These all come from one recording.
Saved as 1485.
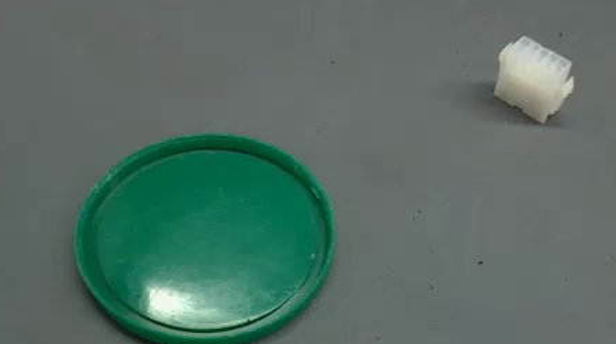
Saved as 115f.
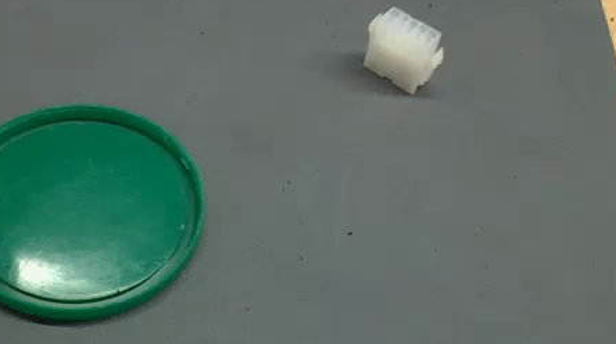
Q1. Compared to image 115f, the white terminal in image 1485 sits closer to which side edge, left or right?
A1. right

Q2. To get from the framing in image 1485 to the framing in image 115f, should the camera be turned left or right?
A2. right

